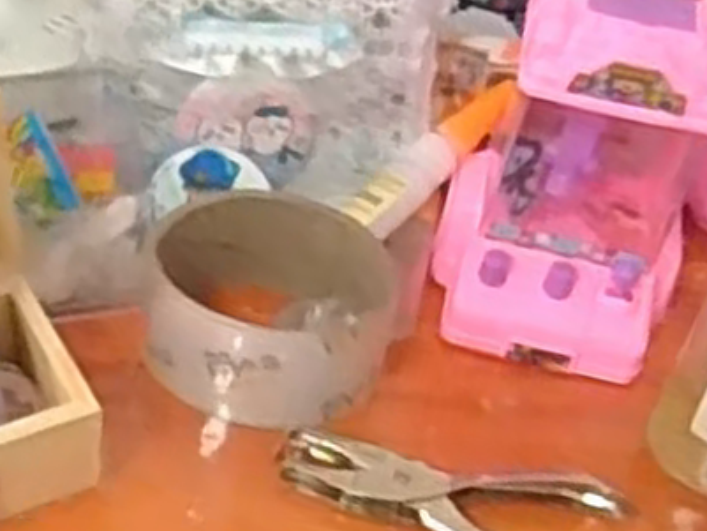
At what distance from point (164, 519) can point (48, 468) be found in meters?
0.046

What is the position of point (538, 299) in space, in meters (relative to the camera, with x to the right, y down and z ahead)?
(0.073, 0.014, 0.519)

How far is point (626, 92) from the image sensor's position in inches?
18.67

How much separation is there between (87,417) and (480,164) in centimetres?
21.8

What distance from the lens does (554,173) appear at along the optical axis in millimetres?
516

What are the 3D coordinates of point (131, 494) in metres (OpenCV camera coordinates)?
(-0.078, 0.081, 0.437)

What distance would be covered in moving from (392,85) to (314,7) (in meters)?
0.048

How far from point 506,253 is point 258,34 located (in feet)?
0.438

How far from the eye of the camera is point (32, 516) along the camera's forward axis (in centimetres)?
42.0

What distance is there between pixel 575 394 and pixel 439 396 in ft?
0.180

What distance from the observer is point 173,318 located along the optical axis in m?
0.469

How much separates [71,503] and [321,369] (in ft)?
0.345

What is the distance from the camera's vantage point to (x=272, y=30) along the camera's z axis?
1.719ft

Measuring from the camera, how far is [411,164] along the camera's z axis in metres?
0.548

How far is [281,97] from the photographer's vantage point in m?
0.536

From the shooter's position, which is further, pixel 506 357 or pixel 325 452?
pixel 506 357

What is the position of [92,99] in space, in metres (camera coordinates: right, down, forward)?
(-0.109, -0.070, 0.529)

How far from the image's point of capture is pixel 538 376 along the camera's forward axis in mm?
522

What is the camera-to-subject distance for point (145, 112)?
538 mm
